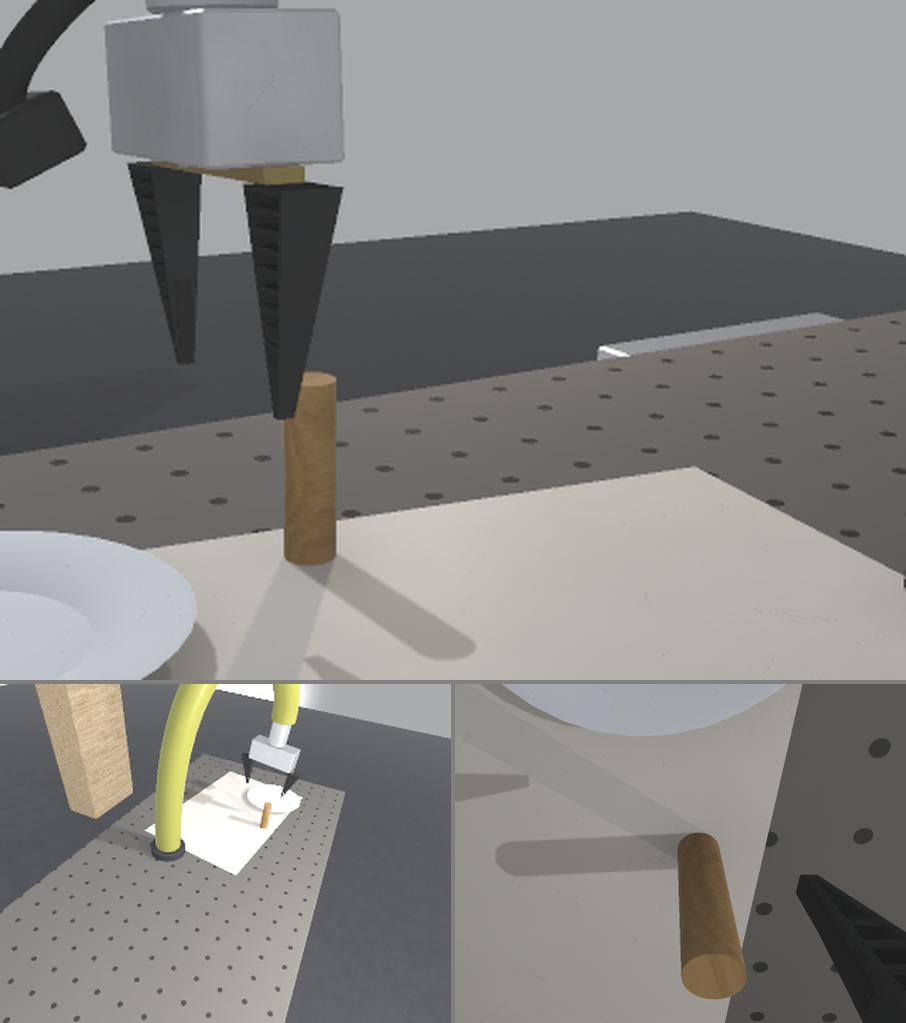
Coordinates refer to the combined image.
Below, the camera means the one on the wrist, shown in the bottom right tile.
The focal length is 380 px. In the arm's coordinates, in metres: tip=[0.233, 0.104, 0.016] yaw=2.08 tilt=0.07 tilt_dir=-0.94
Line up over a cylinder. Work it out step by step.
Cylinder: pixel (707, 922)
Where the gripper would land: (632, 765)
Error right in the picture ~ 0.035 m
Error up in the picture ~ -0.036 m
Picture right, in the arm's axes = (cos(yaw), sin(yaw)) = (cos(2.08), sin(2.08)) = (-0.487, 0.873)
Picture up, in the arm's axes = (-sin(yaw), cos(yaw)) = (-0.873, -0.487)
Move = error right * picture right + error up * picture up = 0.035 * (-0.487, 0.873) + (-0.036) * (-0.873, -0.487) = (0.014, 0.048) m
Target = tip + move = (0.233, 0.104) + (0.014, 0.048) = (0.247, 0.152) m
Length of the move = sqrt(0.014**2 + 0.048**2) = 0.050 m
Lined up before moving (within 0.02 m)? 0.050 >= 0.02, so no
